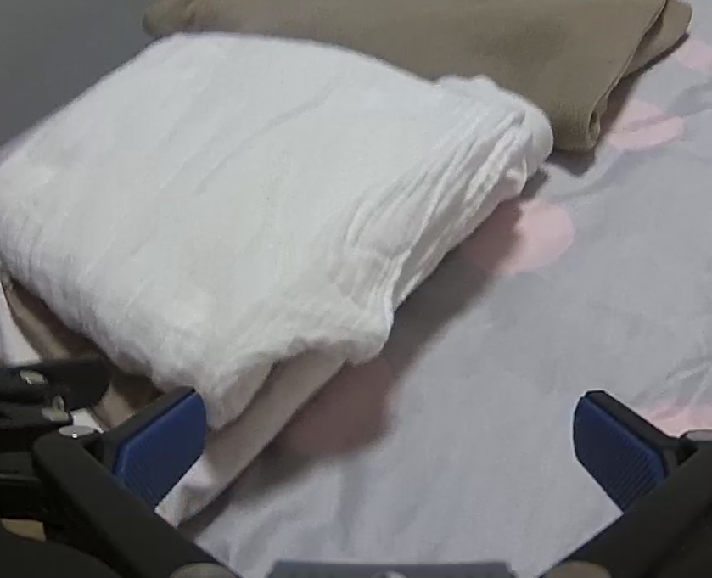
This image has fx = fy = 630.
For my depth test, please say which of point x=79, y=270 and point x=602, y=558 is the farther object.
point x=79, y=270

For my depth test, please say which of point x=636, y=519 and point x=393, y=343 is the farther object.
point x=393, y=343

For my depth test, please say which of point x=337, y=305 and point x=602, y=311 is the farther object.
point x=602, y=311

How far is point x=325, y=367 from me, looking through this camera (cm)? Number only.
28.7

